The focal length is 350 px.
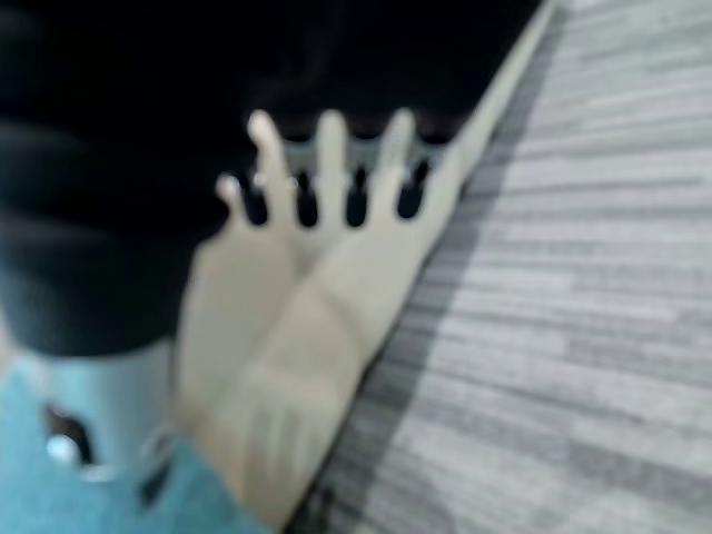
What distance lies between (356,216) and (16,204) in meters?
0.106

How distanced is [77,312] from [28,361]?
2.0 cm

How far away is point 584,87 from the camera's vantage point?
78.8 centimetres

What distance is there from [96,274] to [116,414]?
1.87 inches

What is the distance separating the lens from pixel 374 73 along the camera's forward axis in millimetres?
68

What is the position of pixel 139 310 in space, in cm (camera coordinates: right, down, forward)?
(-4.4, 0.6, 7.8)

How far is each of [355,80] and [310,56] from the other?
0.012m

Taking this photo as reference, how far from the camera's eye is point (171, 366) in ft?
0.336

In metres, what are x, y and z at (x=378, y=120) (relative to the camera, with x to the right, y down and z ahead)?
(0.009, -0.038, 0.081)

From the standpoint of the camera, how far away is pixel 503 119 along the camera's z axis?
840 mm

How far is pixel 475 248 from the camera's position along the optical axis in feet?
1.914

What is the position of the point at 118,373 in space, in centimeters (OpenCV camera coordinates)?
(-5.4, 2.2, 8.6)

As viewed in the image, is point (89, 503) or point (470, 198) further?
point (470, 198)

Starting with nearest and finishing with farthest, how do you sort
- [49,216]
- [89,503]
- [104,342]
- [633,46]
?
1. [49,216]
2. [104,342]
3. [89,503]
4. [633,46]

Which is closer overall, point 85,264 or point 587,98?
point 85,264

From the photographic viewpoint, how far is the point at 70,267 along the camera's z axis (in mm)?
65

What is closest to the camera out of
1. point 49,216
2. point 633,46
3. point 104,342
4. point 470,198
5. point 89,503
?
point 49,216

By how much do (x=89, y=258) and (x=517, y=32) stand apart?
0.089 m

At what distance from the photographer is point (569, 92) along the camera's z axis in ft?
2.616

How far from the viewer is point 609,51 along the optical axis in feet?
2.794

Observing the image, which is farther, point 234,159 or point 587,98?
point 587,98

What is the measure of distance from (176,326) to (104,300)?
0.80 inches

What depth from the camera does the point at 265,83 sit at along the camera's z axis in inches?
2.35
